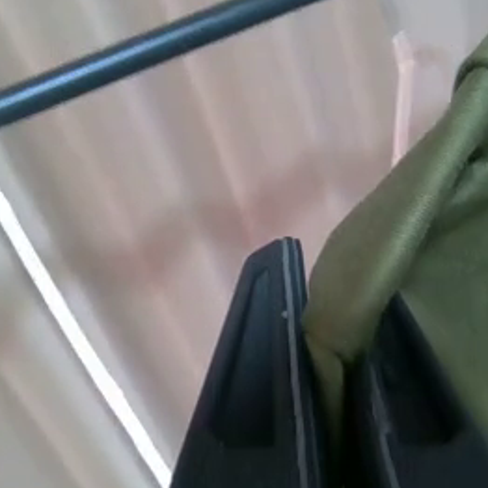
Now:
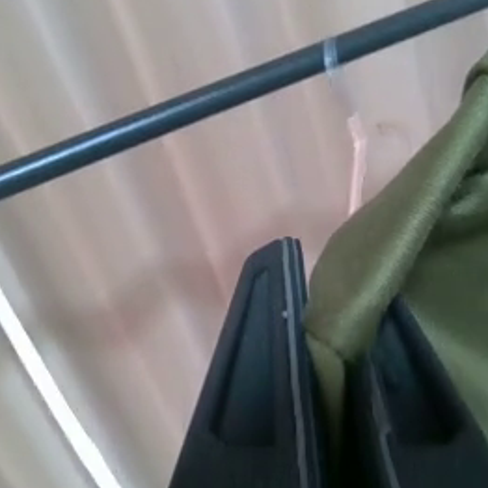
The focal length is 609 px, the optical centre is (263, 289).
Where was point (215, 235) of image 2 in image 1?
[241, 174]
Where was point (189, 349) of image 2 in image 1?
[214, 292]
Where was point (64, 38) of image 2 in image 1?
out of view
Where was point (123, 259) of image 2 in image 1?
[146, 196]
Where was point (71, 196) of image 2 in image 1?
[91, 128]
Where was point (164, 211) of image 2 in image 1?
[189, 145]
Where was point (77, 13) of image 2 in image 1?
out of view
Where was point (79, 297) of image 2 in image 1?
[100, 234]
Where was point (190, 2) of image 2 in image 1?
out of view
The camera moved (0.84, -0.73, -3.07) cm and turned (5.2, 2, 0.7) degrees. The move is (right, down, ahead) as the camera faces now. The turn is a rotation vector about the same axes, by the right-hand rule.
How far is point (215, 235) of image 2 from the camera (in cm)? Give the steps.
Match in image 1: (241, 174)
Lens distortion: small
With the camera's turn undone = (241, 174) rotated by (-5.2, -2, -0.7) degrees = (219, 231)
Shift in x = 219 - 215 = 4 px, too small to triangulate
Depth ≈ 81.1 cm
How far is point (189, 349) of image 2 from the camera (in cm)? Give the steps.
Match in image 1: (214, 292)
Lens distortion: small
With the camera's turn undone = (214, 292) rotated by (-5.2, -2, -0.7) degrees = (193, 348)
Shift in x = 193 - 189 = 4 px, too small to triangulate
Depth ≈ 85.6 cm
